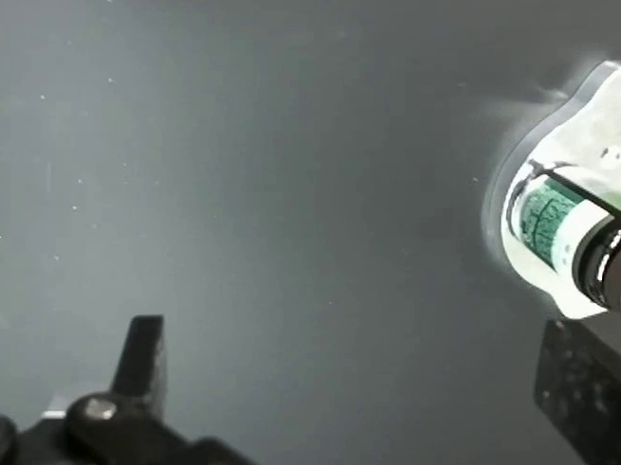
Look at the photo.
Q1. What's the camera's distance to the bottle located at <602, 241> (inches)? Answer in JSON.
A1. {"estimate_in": 16.3}

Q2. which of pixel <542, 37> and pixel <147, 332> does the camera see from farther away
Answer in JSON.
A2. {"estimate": "pixel <542, 37>"}

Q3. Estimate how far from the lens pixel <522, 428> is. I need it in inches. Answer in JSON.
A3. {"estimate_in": 24.6}

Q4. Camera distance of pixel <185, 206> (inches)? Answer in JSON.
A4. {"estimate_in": 18.0}

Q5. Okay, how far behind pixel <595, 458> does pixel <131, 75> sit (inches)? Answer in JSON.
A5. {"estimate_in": 10.7}

